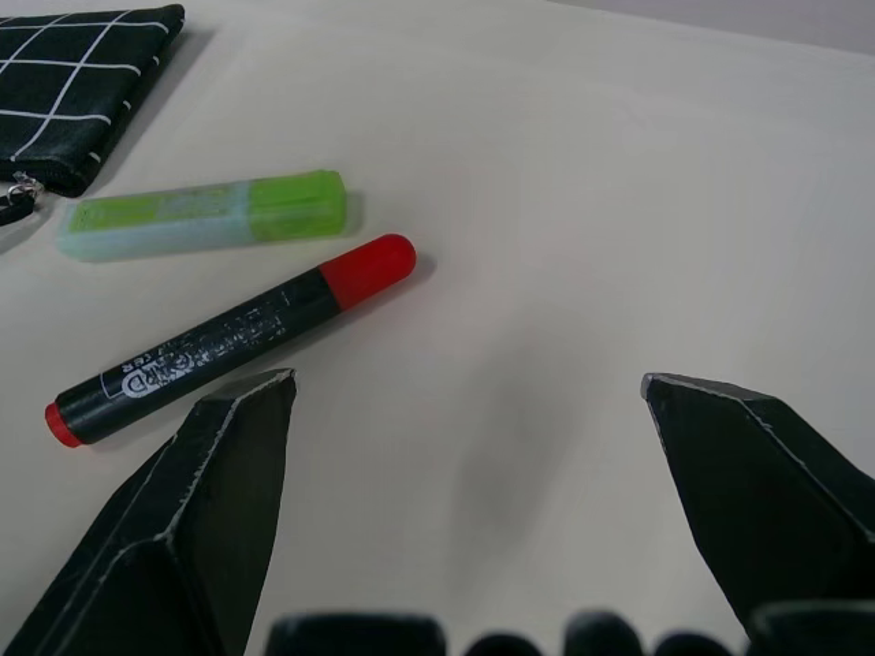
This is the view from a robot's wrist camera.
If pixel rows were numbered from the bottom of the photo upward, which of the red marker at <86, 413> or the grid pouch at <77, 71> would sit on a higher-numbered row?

The grid pouch.

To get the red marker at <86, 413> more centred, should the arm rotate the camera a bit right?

No.

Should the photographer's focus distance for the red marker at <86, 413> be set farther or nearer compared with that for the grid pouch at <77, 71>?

Nearer.

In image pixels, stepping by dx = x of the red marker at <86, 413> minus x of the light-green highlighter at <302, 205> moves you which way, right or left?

Left.

